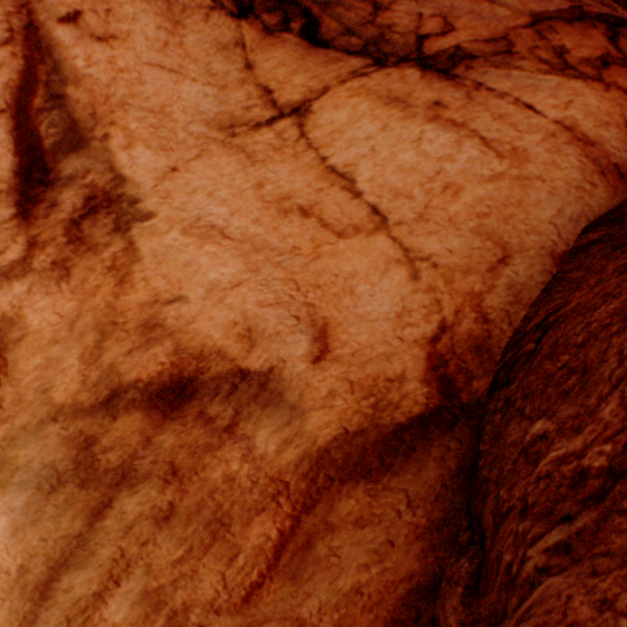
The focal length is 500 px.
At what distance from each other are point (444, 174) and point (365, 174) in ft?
2.39

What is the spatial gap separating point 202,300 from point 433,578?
10.8 ft

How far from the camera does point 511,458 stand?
3748mm

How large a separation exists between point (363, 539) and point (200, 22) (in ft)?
18.2

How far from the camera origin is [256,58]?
5789 mm

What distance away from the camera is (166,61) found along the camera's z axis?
5.37m

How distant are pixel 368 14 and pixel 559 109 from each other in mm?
2472

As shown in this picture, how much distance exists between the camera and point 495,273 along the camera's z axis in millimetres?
4788

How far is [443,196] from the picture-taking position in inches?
195

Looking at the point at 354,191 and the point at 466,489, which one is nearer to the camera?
the point at 466,489

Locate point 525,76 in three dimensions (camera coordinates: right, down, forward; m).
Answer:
(2.08, -2.33, 5.78)

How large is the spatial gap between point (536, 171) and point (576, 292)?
1627 mm

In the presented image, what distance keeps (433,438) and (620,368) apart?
63.6 inches

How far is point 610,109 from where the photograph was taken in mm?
5660

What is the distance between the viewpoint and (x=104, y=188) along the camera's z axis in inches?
183

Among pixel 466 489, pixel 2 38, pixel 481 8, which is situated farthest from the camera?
pixel 481 8

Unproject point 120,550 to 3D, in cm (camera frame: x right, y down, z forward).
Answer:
(-167, 204, 386)

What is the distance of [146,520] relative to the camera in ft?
13.0

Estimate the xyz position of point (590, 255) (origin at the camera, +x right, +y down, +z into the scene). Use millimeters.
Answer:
(2297, -439, 4673)

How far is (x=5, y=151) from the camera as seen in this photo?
459cm

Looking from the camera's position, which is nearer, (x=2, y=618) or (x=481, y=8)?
(x=2, y=618)

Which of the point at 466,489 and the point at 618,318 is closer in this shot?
the point at 618,318

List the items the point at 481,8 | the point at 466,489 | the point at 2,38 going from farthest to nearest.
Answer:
the point at 481,8
the point at 2,38
the point at 466,489
